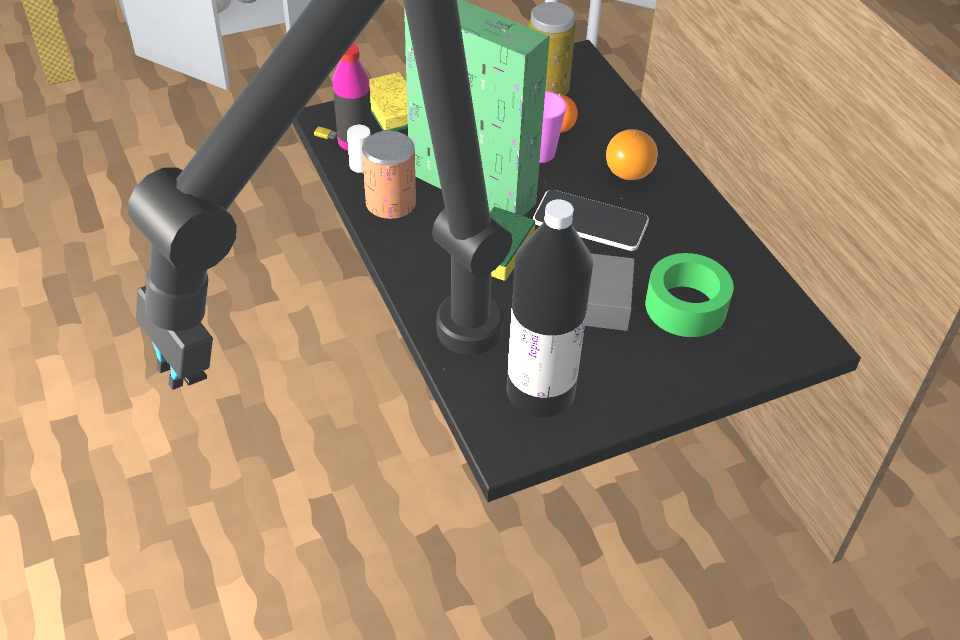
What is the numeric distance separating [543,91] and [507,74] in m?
0.076

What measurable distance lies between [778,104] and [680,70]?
11.21 inches

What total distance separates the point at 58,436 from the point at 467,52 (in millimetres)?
1153

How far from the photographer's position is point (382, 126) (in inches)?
70.08

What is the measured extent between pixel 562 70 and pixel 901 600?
106.6 cm

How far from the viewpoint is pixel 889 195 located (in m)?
1.557

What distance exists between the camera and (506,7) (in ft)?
10.265

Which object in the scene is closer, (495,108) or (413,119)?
(495,108)

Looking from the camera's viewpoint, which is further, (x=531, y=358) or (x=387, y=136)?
(x=387, y=136)

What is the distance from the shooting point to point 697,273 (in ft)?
5.085

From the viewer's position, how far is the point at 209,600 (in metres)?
1.906

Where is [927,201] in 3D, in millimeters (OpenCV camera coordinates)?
(589, -156, 1489)

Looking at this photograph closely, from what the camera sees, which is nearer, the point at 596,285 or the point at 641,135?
the point at 596,285

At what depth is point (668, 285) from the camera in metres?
1.562

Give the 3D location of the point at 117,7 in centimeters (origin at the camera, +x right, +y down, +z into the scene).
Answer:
(-98.8, -85.2, 308.3)

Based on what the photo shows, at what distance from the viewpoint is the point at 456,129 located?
47.12 inches

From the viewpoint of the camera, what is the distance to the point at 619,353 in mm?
1489
